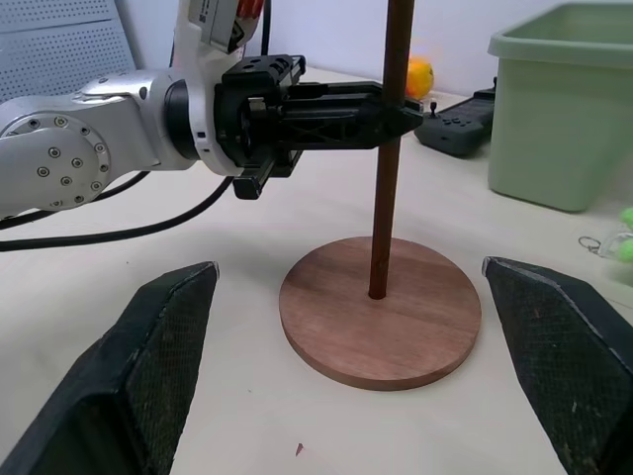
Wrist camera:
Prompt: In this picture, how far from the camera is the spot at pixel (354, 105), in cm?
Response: About 20 centimetres.

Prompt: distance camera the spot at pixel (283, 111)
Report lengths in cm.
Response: It's 20 centimetres away.

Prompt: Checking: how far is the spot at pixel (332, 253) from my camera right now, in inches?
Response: I'd say 12 inches.

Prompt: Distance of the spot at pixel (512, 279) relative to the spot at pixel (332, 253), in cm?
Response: Approximately 23 centimetres.

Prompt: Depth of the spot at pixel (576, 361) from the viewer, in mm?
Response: Depth: 67 millimetres.

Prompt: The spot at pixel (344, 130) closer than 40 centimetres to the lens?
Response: Yes.

